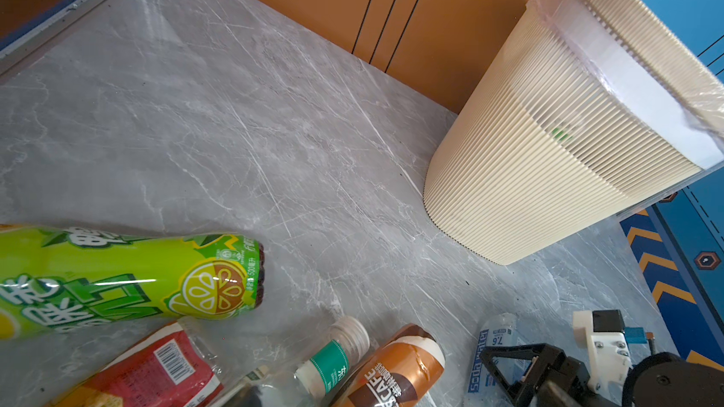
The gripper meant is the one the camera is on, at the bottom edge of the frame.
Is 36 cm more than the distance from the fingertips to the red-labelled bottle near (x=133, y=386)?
yes
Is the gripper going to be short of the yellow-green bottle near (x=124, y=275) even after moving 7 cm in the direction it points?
yes
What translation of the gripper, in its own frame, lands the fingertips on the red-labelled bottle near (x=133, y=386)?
left 15.8 cm, down 6.3 cm, forward 5.6 cm
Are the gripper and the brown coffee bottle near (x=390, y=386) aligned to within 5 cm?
no
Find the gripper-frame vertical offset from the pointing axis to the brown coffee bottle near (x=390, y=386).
down 12.6 cm
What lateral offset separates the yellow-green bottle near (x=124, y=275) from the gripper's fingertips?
left 18.3 cm
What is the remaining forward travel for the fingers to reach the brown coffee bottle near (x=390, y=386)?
10.3 cm
